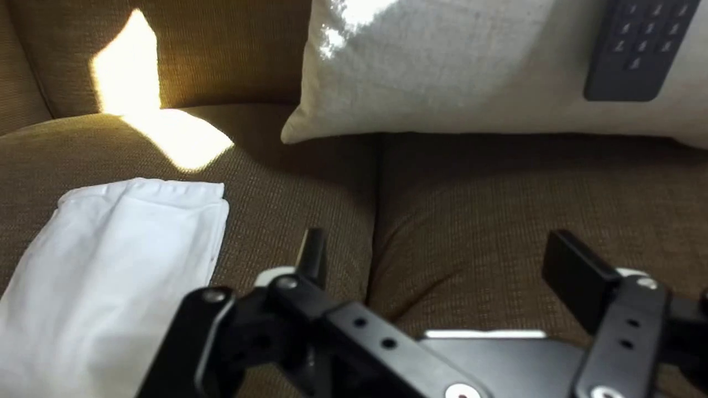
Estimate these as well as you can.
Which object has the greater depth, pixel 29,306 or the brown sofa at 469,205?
brown sofa at 469,205
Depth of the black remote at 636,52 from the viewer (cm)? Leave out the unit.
23.1
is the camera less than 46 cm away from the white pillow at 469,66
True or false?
true
